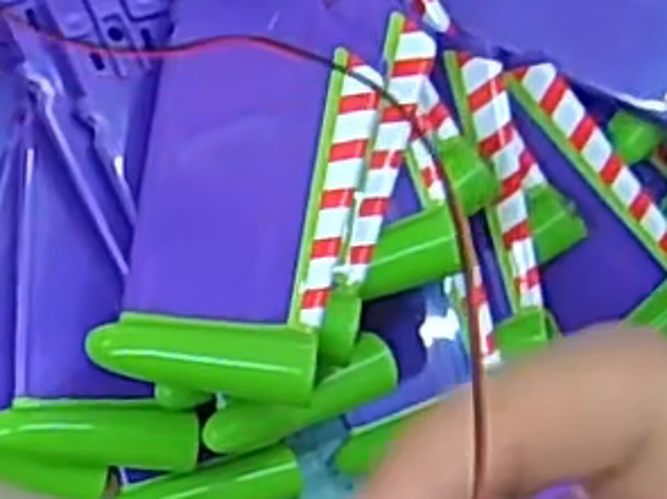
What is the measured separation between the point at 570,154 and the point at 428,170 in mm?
38

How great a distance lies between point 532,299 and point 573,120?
3.6cm

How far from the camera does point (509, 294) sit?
25.6 centimetres

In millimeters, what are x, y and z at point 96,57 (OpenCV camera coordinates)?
(-43, -35, 237)

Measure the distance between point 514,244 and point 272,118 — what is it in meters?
0.06

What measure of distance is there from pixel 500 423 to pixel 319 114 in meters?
0.10

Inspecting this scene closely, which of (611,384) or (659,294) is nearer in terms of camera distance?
(611,384)

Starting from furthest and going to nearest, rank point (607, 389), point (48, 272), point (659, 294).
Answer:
point (659, 294) → point (48, 272) → point (607, 389)

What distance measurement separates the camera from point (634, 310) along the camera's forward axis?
26.9 cm

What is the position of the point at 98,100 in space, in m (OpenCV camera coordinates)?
(-0.042, -0.027, 0.235)

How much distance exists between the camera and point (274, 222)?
0.732 feet

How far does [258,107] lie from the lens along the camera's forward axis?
0.23 m

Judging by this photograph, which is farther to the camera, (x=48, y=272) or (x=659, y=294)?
(x=659, y=294)

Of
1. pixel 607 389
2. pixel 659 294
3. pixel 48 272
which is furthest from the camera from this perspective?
pixel 659 294

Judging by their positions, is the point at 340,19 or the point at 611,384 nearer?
the point at 611,384

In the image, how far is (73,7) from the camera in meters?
0.24

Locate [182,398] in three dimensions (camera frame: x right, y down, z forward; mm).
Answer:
(-27, 27, 231)

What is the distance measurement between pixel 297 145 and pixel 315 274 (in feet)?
0.08

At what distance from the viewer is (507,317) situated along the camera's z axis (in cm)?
25.6

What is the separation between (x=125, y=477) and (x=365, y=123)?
3.12 inches

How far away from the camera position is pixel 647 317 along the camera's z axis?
0.881 ft

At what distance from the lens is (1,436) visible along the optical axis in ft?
0.75

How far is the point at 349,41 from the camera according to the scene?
235 mm
